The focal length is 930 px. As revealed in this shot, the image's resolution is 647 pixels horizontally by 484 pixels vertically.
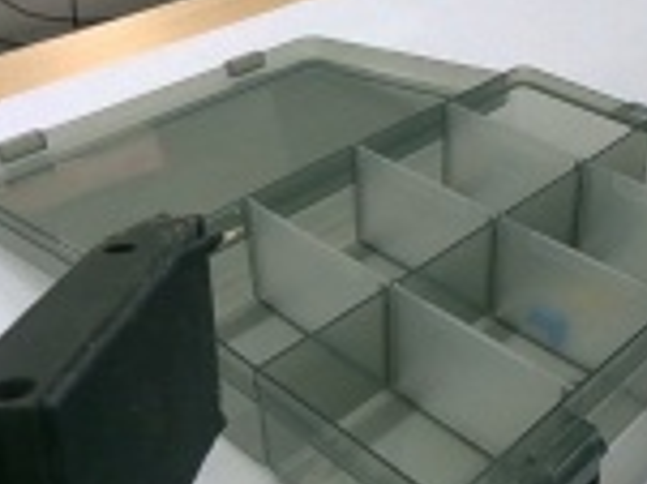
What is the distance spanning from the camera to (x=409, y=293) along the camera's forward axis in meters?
0.258

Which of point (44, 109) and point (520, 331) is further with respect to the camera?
point (44, 109)

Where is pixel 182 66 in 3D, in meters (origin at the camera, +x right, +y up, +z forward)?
(-0.070, 0.090, 0.489)

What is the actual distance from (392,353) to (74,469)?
0.209m

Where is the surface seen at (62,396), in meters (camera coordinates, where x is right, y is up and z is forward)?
(-0.018, -0.011, 0.069)

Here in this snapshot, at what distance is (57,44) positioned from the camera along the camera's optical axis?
1.846 feet

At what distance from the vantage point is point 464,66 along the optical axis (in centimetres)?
48.1

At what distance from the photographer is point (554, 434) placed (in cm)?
22.2

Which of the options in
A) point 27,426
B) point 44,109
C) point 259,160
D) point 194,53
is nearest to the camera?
point 27,426

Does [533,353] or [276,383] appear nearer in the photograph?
[276,383]

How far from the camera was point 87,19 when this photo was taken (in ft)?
7.295

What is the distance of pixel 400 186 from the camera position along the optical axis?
31.9cm

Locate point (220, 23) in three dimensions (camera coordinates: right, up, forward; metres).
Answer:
(-0.061, 0.134, 0.579)

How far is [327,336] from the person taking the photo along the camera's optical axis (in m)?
0.253

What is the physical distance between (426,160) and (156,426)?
28.3 cm

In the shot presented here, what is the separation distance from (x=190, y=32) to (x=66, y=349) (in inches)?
20.28

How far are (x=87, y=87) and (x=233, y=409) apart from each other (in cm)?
25.4

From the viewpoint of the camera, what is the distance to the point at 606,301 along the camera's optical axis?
0.883 ft

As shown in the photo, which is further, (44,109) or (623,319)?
(44,109)

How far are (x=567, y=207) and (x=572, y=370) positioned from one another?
0.197 ft

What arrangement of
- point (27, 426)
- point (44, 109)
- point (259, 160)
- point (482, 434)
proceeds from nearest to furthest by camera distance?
point (27, 426), point (482, 434), point (259, 160), point (44, 109)

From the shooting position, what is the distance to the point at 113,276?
0.087 meters

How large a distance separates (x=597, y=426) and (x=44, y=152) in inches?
10.68
